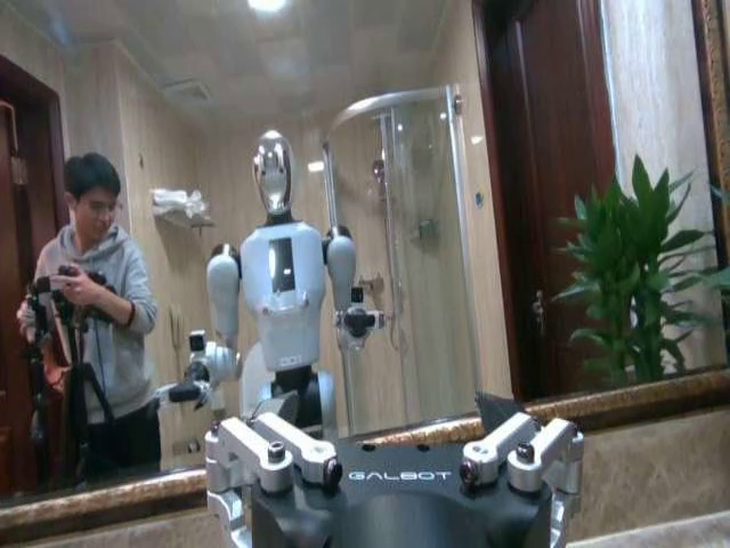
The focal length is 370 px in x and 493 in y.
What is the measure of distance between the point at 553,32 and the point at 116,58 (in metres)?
2.186

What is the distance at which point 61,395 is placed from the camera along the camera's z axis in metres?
1.437

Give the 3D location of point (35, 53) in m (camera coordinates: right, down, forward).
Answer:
(-1.649, -0.841, 1.858)

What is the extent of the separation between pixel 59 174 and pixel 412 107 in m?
1.909

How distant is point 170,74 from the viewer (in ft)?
7.660

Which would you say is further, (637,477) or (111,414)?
(111,414)

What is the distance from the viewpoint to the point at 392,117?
2.242m

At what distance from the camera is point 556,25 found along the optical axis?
4.256ft

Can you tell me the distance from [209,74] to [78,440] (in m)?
1.740

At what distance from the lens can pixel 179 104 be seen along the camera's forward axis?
8.649 ft

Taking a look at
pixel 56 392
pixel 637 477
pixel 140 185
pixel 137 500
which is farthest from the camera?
pixel 140 185

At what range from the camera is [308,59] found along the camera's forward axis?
7.818 ft

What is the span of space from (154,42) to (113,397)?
4.861 ft

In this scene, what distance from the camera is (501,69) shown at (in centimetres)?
163.9

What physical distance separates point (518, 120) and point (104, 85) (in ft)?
7.082

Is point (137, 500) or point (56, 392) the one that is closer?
point (137, 500)

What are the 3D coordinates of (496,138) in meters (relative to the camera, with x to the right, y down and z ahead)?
(0.578, -0.463, 1.636)

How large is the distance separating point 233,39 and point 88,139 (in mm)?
888

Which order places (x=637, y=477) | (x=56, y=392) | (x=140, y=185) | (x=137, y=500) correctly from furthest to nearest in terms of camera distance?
(x=140, y=185)
(x=56, y=392)
(x=637, y=477)
(x=137, y=500)

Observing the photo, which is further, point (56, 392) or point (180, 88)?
point (180, 88)

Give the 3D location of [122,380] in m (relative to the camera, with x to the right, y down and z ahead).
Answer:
(-0.984, 0.311, 1.489)

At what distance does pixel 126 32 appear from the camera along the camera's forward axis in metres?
1.969

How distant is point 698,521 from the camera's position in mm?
542
